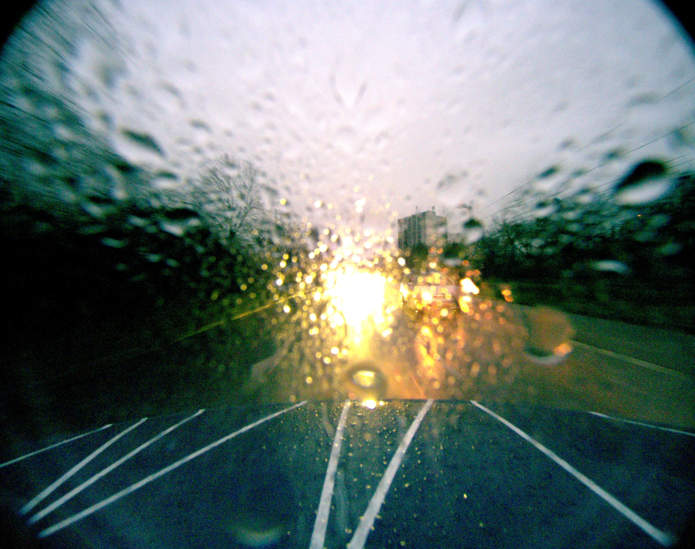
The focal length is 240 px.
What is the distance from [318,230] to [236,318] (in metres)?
27.2

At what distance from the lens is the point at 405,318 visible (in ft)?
30.9

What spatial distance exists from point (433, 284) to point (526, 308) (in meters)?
4.50

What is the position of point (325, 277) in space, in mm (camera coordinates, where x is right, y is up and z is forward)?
(-5725, 78, 59962)

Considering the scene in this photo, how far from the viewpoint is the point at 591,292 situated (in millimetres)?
16575

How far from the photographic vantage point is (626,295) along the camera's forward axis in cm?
1408

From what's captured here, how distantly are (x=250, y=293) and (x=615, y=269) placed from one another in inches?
1769

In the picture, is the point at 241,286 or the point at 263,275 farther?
the point at 263,275

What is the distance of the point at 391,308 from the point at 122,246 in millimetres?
14784

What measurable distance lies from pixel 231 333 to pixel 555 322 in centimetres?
1012

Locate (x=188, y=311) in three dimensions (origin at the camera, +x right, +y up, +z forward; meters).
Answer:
(-6.80, -1.47, 10.34)

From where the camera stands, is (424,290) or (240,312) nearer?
(424,290)

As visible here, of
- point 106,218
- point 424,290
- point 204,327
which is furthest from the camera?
point 106,218

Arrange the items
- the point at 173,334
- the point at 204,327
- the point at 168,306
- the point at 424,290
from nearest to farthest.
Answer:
the point at 173,334 → the point at 204,327 → the point at 424,290 → the point at 168,306

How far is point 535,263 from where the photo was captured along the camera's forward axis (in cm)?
4719

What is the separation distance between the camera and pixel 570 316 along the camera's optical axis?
8.36 meters

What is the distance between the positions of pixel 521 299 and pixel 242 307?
1371 centimetres

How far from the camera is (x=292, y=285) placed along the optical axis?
30220 millimetres

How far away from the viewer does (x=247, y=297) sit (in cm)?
1690

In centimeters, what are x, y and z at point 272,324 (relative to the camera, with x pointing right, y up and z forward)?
(-271, -166, 861)

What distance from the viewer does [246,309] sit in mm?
11495

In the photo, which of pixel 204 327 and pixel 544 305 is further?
pixel 544 305

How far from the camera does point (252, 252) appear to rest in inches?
1052
